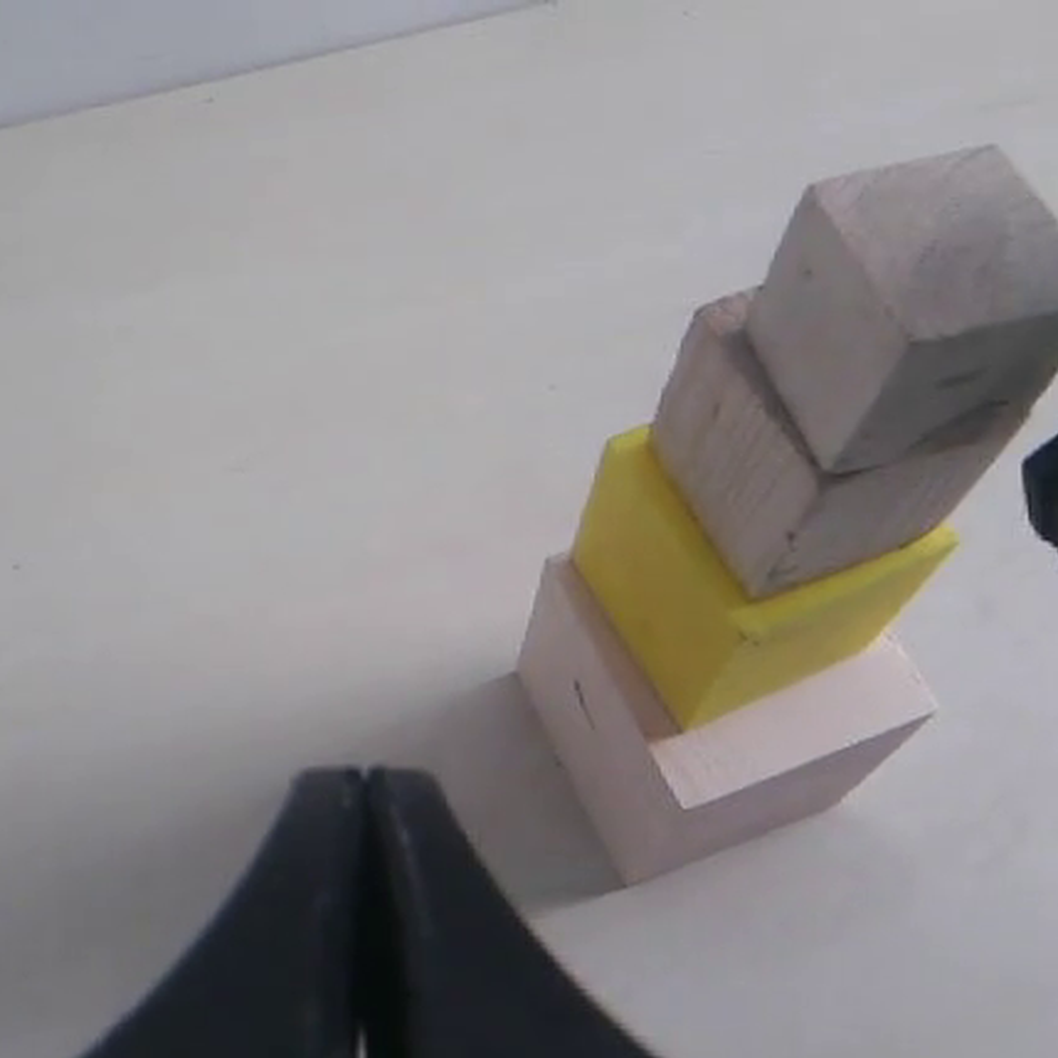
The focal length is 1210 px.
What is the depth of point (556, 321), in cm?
50.4
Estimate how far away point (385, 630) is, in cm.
42.8
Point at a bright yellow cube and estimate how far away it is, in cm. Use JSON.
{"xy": [716, 652], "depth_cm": 28.7}
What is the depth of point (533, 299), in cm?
51.0
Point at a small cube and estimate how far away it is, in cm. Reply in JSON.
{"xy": [923, 302], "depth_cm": 20.7}
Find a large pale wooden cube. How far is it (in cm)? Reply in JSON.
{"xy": [672, 795], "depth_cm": 31.9}
